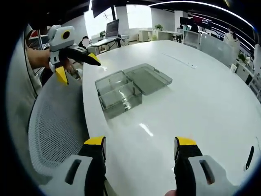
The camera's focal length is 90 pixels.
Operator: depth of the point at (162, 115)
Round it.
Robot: 23 centimetres
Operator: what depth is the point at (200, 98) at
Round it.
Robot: 25 centimetres
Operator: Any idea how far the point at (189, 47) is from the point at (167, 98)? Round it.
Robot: 96 centimetres
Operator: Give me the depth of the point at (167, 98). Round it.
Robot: 27 centimetres
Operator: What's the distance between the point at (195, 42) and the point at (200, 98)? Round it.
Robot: 208 centimetres
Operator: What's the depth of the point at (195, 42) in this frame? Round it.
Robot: 136 centimetres
